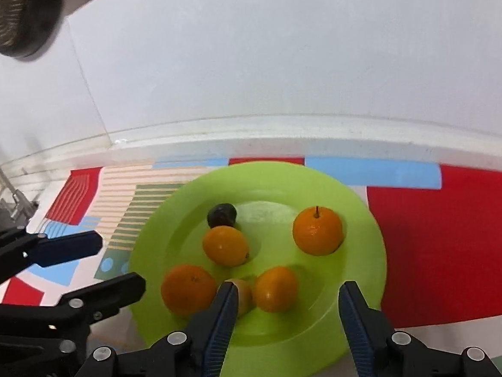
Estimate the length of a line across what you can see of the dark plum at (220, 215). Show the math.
True size ≈ 2.7 cm
Endpoints: (206, 215), (236, 215)
Apparent size = 236 - 206 = 30 px
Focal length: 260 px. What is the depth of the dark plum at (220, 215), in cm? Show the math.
Depth = focal length * true size / apparent size = 260 * 2.7 / 30 = 23.4 cm
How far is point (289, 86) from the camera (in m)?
0.24
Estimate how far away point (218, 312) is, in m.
0.10
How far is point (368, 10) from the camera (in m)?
0.17
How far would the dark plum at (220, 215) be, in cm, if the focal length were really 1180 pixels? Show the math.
Depth = focal length * true size / apparent size = 1180 * 2.7 / 30 = 106.2 cm
